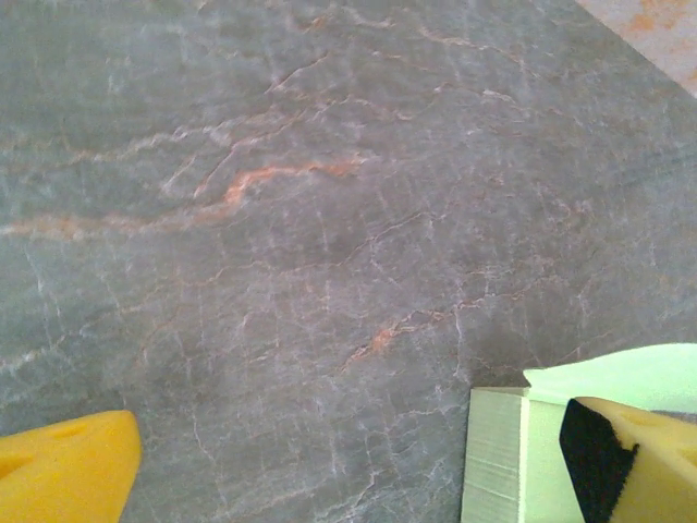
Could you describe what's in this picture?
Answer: A grey, marble-look surface with white and rusty orange veins fills most of the view, with yellow gripper fingers at the bottom corners and a pale green object at the lower right.
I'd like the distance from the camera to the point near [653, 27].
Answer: About 45.0 centimeters
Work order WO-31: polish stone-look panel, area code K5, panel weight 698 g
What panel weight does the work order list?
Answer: 698 g
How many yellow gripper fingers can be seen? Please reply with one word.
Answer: Two
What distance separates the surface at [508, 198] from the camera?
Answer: About 32.1 centimeters
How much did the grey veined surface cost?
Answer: The photo can't tell me what it cost.
